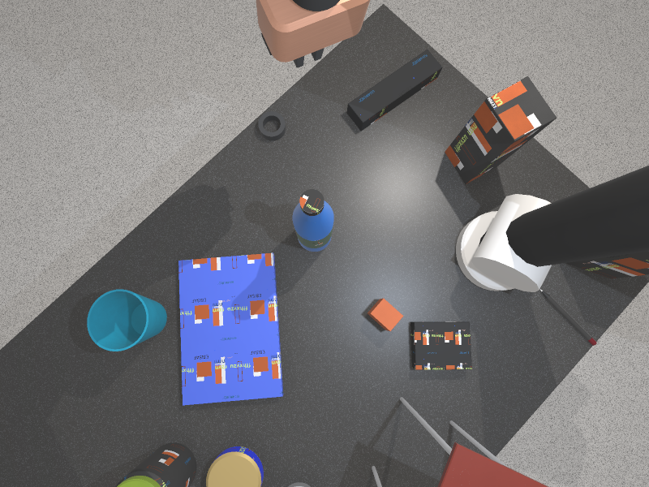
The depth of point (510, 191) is seventy-six centimetres.
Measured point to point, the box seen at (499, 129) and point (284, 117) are thirty-eight centimetres apart.
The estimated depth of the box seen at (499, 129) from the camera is fifty-eight centimetres.
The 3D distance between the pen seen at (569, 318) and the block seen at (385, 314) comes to thirty-two centimetres.
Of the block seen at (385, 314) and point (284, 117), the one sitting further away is point (284, 117).
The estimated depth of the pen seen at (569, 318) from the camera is seventy-one centimetres.
